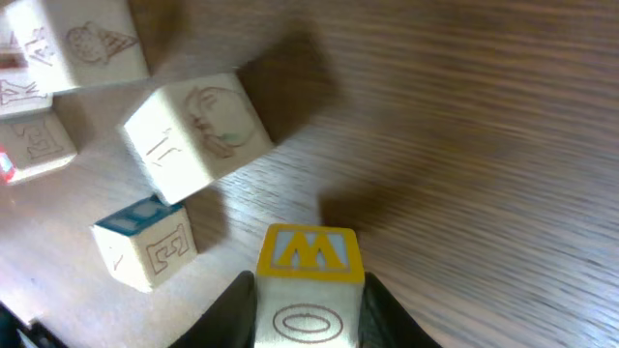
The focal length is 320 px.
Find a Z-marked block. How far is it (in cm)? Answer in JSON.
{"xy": [142, 236], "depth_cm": 13.5}
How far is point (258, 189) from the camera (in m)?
0.125
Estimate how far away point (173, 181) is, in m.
0.098
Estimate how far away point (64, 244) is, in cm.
26.6
